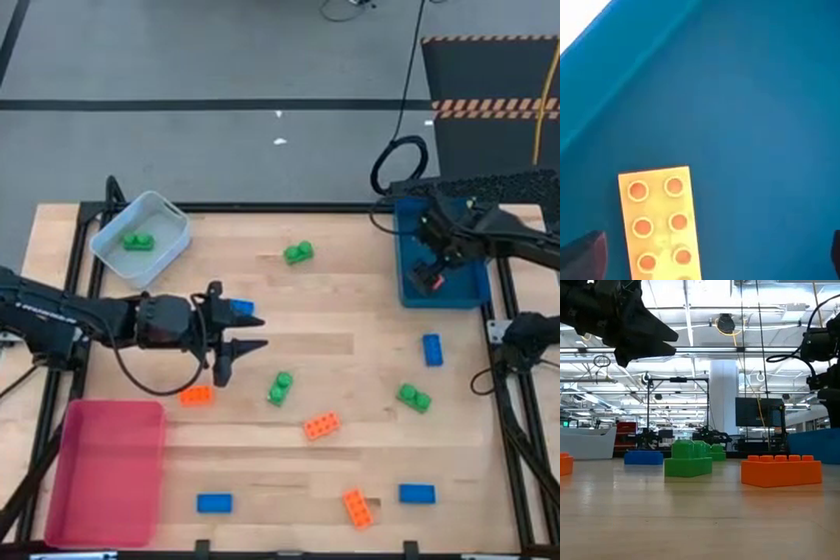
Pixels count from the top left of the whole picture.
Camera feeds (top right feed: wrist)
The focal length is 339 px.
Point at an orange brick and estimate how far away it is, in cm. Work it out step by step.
Position in the image: (661, 238)
Endpoints: (626, 243), (695, 235)
Apparent size = √((695 - 626)² + (243 - 235)²) = 69 px
Real size ≈ 3.1 cm
Distance from the camera = focal length × real size / apparent size = 339 × 3.1 / 69 = 15.2 cm
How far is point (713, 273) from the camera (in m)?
0.174
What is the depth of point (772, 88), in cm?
17.6
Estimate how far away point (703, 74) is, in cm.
16.9
